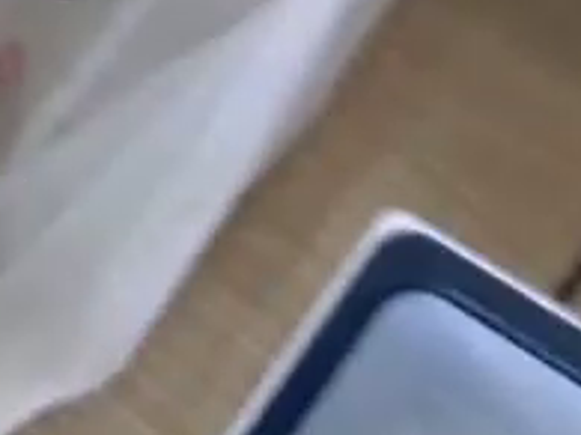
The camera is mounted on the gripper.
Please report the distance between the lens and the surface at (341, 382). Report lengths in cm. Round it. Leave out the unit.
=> 24
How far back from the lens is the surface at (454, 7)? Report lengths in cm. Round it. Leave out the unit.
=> 36
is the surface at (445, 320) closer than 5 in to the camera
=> No
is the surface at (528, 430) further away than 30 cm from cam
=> No
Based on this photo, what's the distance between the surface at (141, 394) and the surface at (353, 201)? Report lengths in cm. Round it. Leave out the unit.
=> 9
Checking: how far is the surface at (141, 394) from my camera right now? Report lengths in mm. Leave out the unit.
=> 309
